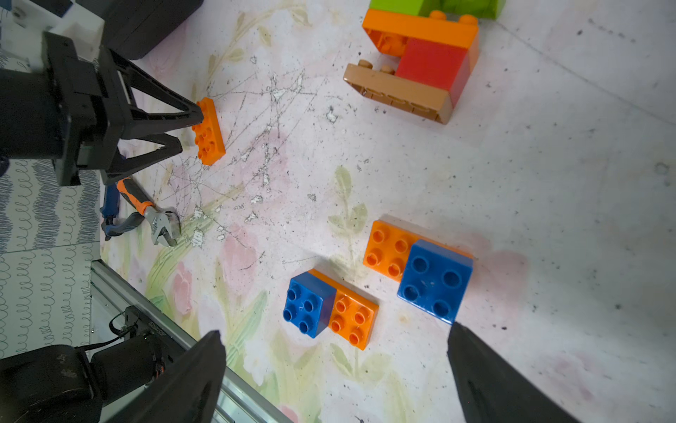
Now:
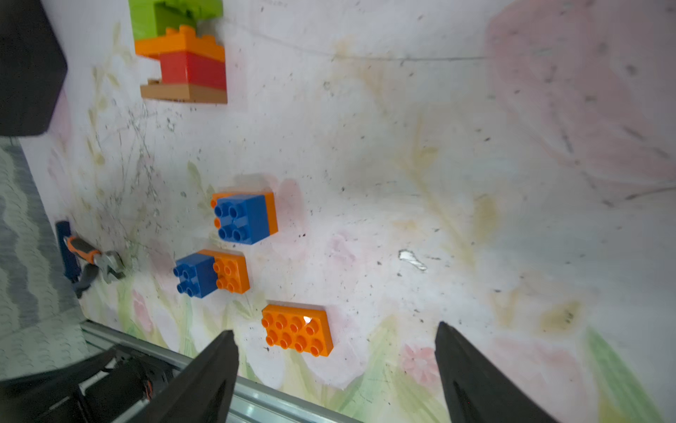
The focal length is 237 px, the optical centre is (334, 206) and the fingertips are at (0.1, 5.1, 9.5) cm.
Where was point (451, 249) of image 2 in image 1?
out of view
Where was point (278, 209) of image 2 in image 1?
[473, 279]
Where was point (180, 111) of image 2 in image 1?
[355, 105]
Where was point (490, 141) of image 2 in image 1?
out of view
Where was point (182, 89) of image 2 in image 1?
[430, 92]
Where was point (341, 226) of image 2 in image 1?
[587, 349]
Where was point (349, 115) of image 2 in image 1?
out of view
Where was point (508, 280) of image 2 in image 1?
out of view
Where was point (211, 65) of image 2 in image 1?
[464, 75]
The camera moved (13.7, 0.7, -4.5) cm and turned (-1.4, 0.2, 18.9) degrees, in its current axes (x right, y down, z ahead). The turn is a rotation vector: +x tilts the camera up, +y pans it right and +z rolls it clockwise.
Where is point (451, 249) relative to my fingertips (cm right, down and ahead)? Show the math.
Match in image 1: out of view, so can't triangulate
Estimated depth ≈ 13.5 cm
Right of the camera ≈ 6.7 cm
Down from the camera ≈ 2.2 cm
From the fingertips = (right, down, depth) - fingertips = (6.7, 2.2, 13.5) - (0.1, 5.1, 9.5) = (6.6, -2.9, 4.0) cm
Would closing now pinch that exact spot? no
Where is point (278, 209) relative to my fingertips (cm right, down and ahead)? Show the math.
Match in image 1: (473, 279)
Lens distortion: small
Without the rotation = (473, 279) rotated by (1.4, -0.2, -18.9) degrees = (486, 224)
Disparity in x = 486 - 278 = 208 px
Pixels from centre = 486 - 334 = 152 px
Depth = (focal length · move right - pixels from centre · move ahead) / disparity = (237 · 13.7 - 152 · (-4.5)) / 208 = (3246.9 - (-684)) / 208 = 3930.9 / 208 = 18.9 cm
Right of the camera = (x - centre x) · depth / focal length = (278 - 334) · 18.9 / 237 = -4.5 cm
Down from the camera = (y - centre y) · depth / focal length = (209 - 206) · 18.9 / 237 = 0.2 cm
From the fingertips = (right, down, depth) - fingertips = (-4.5, 0.2, 18.9) - (0.1, 5.1, 9.5) = (-4.6, -4.9, 9.4) cm
Would closing now pinch that exact spot? no
